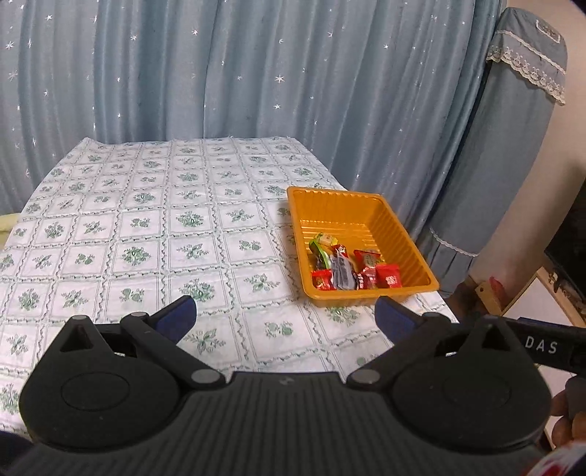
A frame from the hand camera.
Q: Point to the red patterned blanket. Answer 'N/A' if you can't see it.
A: N/A
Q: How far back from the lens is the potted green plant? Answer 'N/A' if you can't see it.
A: N/A
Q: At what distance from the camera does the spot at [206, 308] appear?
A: Somewhere near 14 in.
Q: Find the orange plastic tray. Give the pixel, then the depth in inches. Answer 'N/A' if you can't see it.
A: [332, 205], 22 in
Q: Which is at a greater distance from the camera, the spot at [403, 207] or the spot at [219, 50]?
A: The spot at [403, 207], it's more distant.
